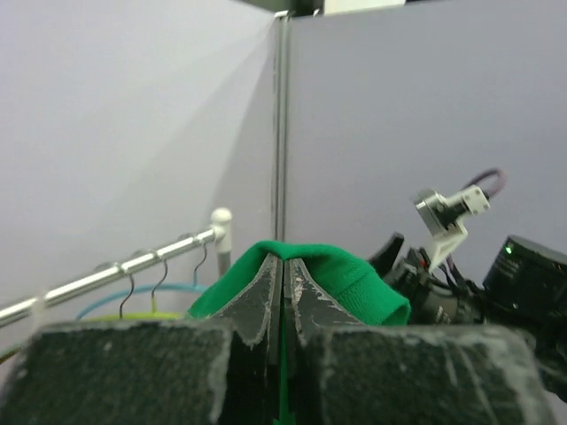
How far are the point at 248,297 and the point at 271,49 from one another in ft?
2.874

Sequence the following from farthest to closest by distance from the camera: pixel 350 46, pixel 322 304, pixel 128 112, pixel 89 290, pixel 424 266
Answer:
pixel 350 46, pixel 128 112, pixel 89 290, pixel 424 266, pixel 322 304

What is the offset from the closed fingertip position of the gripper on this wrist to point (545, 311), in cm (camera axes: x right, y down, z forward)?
(22.3, 6.6, 14.5)

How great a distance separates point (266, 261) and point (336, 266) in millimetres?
36

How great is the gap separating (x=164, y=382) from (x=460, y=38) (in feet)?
2.652

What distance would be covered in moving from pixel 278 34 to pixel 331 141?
300 mm

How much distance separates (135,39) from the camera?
0.572 metres

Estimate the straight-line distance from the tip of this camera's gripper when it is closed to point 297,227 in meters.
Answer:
0.845

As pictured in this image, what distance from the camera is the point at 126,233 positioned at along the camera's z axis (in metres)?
0.627

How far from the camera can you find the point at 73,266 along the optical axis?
563mm

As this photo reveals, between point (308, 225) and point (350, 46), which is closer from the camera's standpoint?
point (350, 46)

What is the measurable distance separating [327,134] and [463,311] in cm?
63.6

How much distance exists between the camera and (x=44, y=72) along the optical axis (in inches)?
18.98

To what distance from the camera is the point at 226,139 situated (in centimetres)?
78.8

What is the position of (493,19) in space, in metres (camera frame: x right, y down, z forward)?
(0.379, -0.357, 0.634)

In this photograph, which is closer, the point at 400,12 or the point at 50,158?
the point at 50,158

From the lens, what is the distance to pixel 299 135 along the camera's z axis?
0.927 m

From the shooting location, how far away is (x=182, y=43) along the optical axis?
64.5 cm

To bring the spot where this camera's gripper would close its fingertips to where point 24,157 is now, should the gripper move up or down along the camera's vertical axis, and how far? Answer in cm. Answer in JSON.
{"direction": "up", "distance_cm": 9.6}

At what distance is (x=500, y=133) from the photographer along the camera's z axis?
66.3 cm

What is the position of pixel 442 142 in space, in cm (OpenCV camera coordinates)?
(32.4, -14.7, 72.6)

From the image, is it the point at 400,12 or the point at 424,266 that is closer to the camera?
the point at 424,266

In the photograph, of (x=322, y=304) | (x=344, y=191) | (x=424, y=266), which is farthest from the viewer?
(x=344, y=191)

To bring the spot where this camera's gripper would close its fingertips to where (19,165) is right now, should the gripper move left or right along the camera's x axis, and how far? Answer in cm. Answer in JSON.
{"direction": "left", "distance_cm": 37.6}

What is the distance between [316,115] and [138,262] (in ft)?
2.045

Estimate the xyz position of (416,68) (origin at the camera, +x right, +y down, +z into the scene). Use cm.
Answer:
(27.0, -30.3, 72.5)

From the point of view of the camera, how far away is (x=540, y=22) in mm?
599
